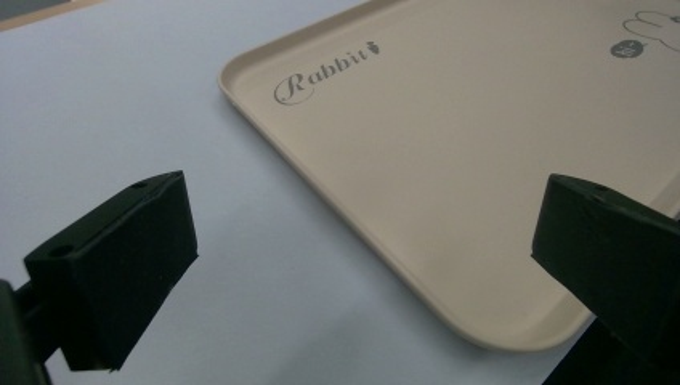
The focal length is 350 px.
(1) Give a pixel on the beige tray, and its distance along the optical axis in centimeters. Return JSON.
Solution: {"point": [481, 161], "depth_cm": 20.9}
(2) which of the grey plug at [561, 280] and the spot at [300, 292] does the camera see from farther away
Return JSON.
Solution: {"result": null}
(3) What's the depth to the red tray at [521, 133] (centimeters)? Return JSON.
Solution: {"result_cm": null}
